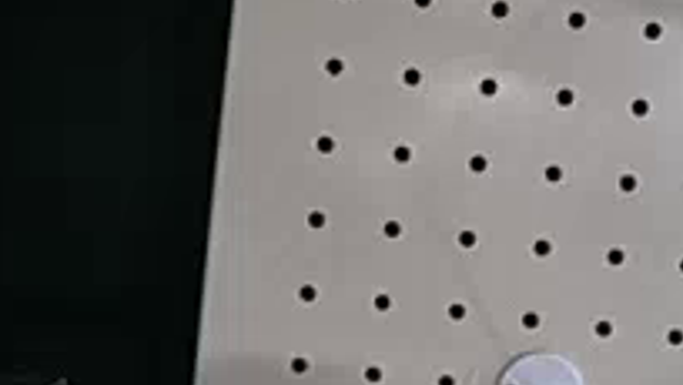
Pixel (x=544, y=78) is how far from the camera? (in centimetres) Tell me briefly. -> It's 27.5 centimetres away.
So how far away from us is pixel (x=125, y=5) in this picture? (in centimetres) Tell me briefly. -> Maybe 31.7 centimetres.
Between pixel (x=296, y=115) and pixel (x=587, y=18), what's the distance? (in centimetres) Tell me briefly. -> That's roughly 11.9 centimetres.
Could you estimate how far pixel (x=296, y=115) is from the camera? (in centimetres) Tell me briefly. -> 28.4 centimetres, roughly.
